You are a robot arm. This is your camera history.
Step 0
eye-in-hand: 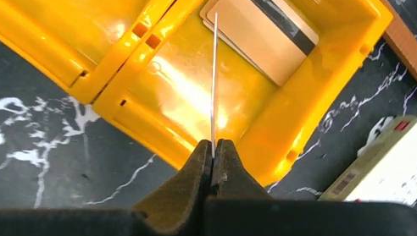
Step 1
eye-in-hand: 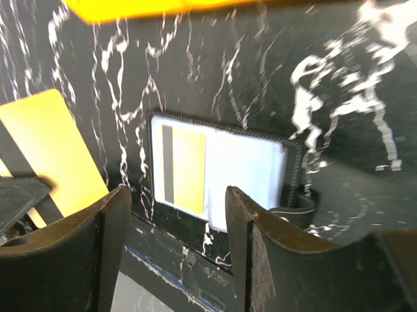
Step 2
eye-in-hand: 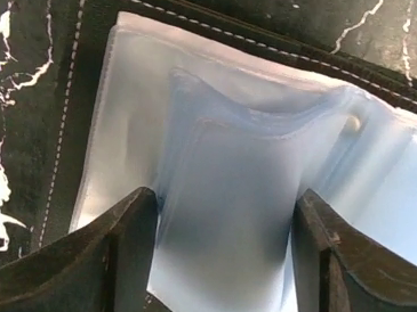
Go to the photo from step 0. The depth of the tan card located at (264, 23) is 29.1 centimetres.
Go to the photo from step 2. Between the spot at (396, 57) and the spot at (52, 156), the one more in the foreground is the spot at (396, 57).
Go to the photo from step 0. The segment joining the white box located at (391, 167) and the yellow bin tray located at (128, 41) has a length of 24.0 centimetres.
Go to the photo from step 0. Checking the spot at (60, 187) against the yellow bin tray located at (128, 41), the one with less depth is the yellow bin tray located at (128, 41).
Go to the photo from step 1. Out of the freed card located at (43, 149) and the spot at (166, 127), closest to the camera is the freed card located at (43, 149).
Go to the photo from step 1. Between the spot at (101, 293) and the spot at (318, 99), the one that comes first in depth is the spot at (101, 293).
